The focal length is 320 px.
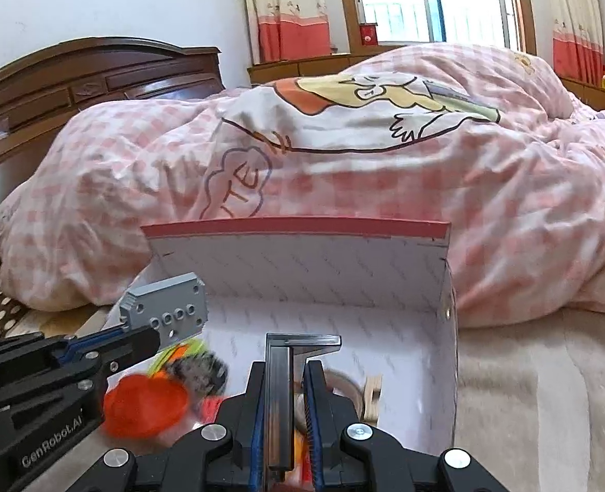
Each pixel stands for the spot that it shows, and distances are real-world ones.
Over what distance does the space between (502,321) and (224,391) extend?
0.793 ft

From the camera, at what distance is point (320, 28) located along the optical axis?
6.917 feet

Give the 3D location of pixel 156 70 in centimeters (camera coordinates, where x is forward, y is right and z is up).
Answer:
(133.5, -72.3, 93.3)

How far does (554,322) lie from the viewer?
234 mm

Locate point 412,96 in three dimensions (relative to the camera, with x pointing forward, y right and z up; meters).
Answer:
(0.288, 0.112, 0.156)

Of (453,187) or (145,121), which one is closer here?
(453,187)

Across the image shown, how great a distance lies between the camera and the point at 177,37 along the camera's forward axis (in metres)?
1.48

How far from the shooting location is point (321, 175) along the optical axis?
0.27 meters

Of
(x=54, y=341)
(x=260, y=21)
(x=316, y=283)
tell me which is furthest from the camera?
(x=260, y=21)

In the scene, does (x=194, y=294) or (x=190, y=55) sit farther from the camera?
(x=190, y=55)

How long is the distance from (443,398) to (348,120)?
0.25 metres

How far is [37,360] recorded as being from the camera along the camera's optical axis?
0.12m

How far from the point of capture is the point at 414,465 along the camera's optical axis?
6.2 centimetres

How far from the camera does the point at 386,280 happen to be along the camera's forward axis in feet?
0.81

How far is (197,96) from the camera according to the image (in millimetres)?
1665

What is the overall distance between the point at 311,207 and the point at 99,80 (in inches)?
52.42

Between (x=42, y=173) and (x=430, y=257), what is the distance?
20.28 inches

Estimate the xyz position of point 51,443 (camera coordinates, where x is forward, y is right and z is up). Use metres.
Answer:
(0.067, -0.087, -0.064)

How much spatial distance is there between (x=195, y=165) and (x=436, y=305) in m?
0.27

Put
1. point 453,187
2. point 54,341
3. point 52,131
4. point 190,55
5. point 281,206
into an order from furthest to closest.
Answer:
point 190,55 → point 52,131 → point 281,206 → point 453,187 → point 54,341

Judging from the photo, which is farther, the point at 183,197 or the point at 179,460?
the point at 183,197

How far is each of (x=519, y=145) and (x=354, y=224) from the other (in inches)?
6.81

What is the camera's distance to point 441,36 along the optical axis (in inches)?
83.31
